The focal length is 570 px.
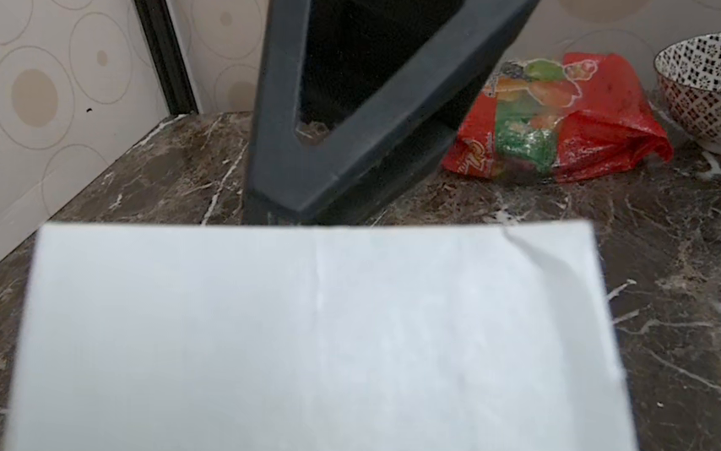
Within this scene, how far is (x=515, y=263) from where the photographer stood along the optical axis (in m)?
0.076

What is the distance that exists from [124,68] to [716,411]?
0.674 m

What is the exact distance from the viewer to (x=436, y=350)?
0.233ft

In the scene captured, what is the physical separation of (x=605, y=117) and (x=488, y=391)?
1.361ft

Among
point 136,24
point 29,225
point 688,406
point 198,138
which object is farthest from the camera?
point 136,24

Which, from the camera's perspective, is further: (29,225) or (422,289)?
(29,225)

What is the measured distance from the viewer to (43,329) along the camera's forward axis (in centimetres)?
6.6

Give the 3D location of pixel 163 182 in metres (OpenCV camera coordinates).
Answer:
(-0.209, -0.044, 0.578)

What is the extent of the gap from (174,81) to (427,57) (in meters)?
0.705

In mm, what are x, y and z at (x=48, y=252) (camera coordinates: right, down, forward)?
(-40, 3, 69)

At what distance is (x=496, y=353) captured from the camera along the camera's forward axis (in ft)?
0.234

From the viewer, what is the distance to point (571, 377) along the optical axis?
7.1 cm

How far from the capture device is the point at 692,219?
0.403 meters

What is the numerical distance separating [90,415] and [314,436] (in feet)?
0.083

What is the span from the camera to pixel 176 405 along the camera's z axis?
6.5 centimetres

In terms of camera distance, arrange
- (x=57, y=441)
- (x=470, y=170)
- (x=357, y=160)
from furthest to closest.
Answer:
(x=470, y=170)
(x=357, y=160)
(x=57, y=441)

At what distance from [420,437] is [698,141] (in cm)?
47.4

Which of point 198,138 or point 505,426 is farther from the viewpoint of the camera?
point 198,138

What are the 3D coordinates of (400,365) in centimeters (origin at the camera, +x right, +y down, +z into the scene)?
(0.4, 1.5, 7.0)

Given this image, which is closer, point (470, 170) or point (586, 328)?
point (586, 328)

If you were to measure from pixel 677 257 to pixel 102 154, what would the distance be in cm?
59.5

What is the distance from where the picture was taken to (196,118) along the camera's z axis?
2.288ft

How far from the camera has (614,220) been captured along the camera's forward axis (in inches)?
16.38
